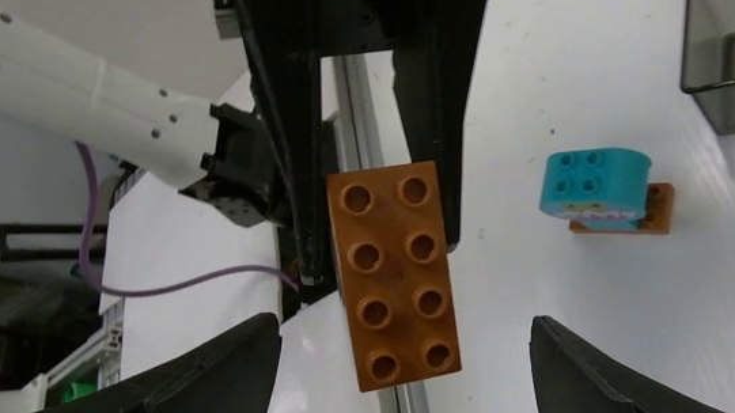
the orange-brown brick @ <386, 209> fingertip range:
32 millimeters
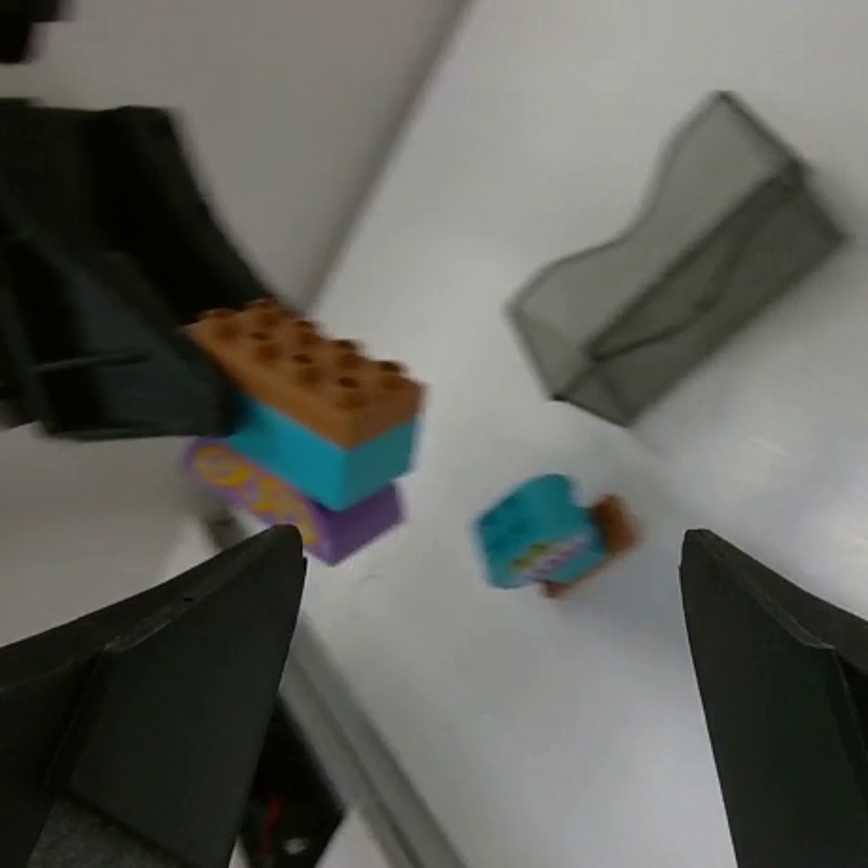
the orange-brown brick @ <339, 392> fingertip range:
60 millimeters
